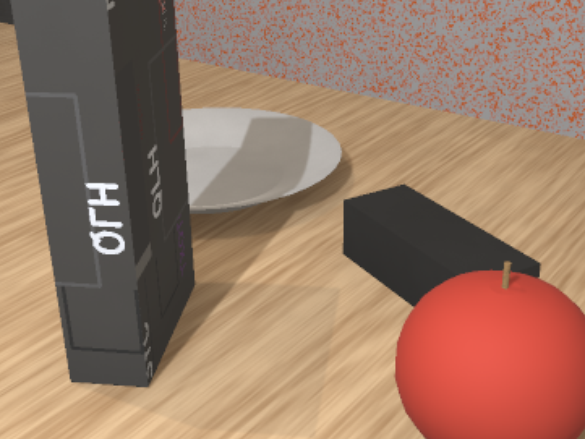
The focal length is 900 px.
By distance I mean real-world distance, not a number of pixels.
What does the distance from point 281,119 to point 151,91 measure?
28.3 centimetres

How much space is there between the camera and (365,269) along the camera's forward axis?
1.618ft

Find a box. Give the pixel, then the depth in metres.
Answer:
(109, 148), 0.350 metres

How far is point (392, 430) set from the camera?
372 mm

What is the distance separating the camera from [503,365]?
311 mm

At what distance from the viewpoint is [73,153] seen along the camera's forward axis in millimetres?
353

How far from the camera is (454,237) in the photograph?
0.45 meters

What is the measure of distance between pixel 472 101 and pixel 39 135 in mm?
611

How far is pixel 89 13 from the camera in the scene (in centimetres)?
32.7

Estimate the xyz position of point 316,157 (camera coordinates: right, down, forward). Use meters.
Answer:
(0.017, -0.041, 0.605)

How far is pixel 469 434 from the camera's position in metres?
0.32

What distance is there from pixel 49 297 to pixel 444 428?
9.40 inches

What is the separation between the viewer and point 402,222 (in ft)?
1.54

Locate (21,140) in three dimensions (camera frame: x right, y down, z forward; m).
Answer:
(-0.205, -0.060, 0.683)

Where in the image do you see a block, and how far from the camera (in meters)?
[420,243], 0.448 meters
